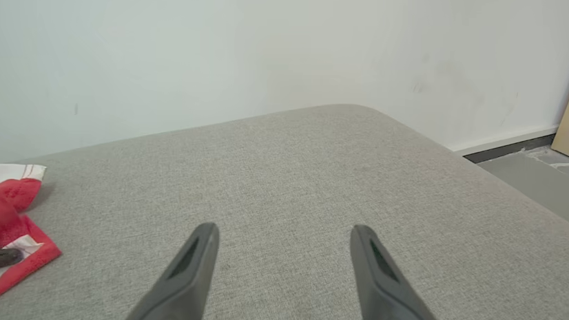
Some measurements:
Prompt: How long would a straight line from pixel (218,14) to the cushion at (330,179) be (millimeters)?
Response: 419

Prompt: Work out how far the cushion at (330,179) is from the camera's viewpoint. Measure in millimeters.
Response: 305

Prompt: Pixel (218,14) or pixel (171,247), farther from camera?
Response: pixel (218,14)

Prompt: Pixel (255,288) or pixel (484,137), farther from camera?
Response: pixel (484,137)

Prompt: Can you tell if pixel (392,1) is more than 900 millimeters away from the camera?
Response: no

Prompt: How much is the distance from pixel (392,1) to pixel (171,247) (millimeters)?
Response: 647

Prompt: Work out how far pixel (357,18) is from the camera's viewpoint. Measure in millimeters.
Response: 673

